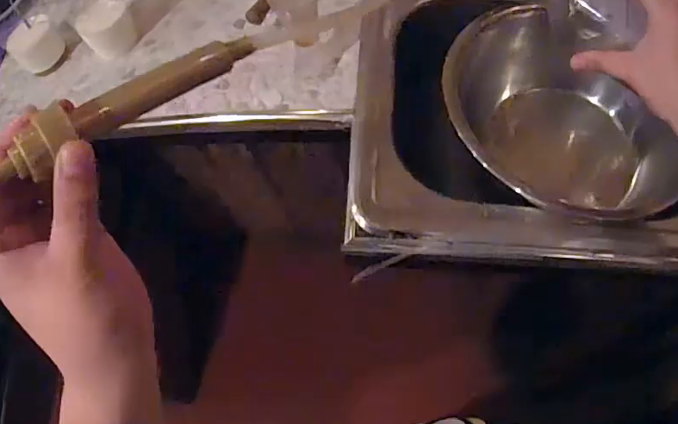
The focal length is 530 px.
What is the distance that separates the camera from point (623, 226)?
0.432m

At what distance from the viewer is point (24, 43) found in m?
0.574

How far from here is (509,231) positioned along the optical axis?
0.439 metres

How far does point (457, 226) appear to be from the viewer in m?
0.441

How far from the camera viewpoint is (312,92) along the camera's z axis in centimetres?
53.1

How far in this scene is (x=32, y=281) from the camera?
0.679 ft

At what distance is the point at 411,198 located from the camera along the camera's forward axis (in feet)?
1.493
